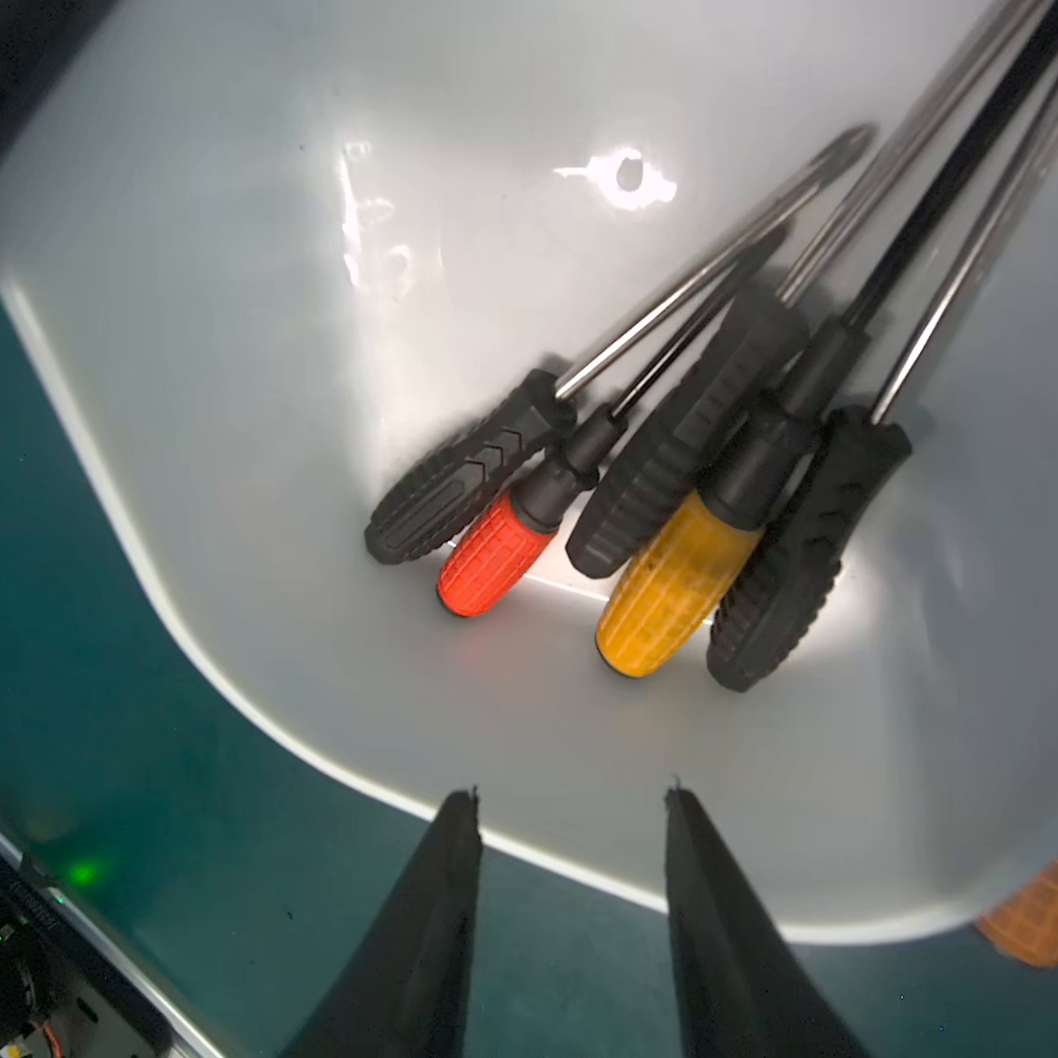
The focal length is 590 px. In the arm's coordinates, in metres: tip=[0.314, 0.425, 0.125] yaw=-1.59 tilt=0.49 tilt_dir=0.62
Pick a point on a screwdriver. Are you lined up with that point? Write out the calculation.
Screwdriver: at (454, 481)
Spot straight below the gripper: (646, 709)
Error right in the image ≈ -0.046 m
Error up in the image ≈ 0.054 m
Image right, in the arm's axes = (cos(yaw), sin(yaw)) = (cos(-1.59), sin(-1.59)) = (-0.019, -1.000)
Image up, in the arm's axes = (-sin(yaw), cos(yaw)) = (1.000, -0.019)
Move = error right × image right + error up × image up = -0.046 × (-0.019, -1.000) + 0.054 × (1.000, -0.019) = (0.055, 0.045) m
New position = tip + move = (0.314, 0.425) + (0.055, 0.045) = (0.369, 0.470) m
Length of the move = √(0.055² + 0.045²) = 0.071 m
Lined up (within 0.02 m)? 0.071 ≥ 0.02, so no
